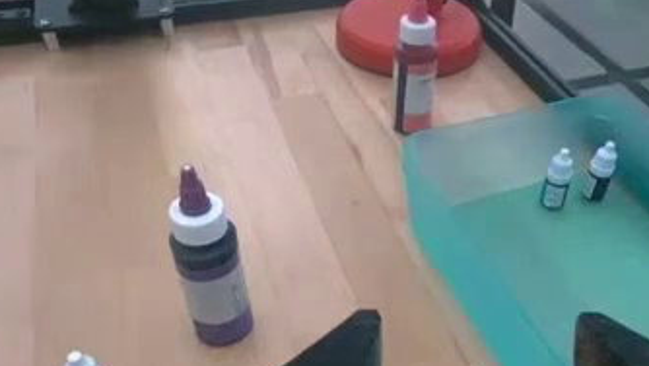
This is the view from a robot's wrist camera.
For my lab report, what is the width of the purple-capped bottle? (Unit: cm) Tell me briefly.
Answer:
Best guess: 3.3 centimeters.
